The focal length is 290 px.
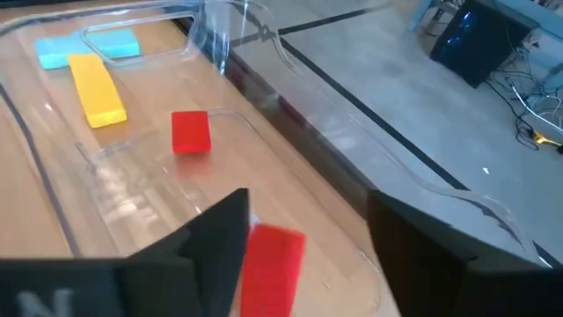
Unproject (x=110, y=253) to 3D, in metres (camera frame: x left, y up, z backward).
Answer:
(0.111, -0.063, -0.185)

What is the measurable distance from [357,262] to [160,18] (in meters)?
0.358

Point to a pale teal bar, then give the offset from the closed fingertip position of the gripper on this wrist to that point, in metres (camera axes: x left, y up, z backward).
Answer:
[88,46], offset (0.213, 0.135, -0.190)

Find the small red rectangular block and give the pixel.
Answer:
[274,269]

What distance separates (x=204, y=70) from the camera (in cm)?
32.1

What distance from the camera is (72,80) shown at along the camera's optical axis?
0.880 feet

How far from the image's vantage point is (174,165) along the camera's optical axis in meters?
0.237

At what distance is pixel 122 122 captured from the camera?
251 mm

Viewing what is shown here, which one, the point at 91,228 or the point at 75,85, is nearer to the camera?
the point at 91,228

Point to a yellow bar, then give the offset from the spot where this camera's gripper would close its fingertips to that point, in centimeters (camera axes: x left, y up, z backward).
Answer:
[97,88], offset (17.6, 8.0, -14.8)

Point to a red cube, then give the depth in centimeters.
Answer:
(190,132), 23.8 centimeters

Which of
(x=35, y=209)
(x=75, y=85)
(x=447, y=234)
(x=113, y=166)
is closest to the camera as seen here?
(x=447, y=234)

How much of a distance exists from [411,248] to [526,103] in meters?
2.052

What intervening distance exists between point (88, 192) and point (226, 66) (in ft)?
0.649

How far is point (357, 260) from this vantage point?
0.720ft

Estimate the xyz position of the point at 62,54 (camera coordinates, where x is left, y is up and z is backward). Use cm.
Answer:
(21.7, 10.2, -28.2)

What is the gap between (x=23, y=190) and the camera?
0.646 feet

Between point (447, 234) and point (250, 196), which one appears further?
point (250, 196)

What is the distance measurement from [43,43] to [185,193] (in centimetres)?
22.4

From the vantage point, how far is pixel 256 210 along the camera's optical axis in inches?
8.97

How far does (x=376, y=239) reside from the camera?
0.313ft
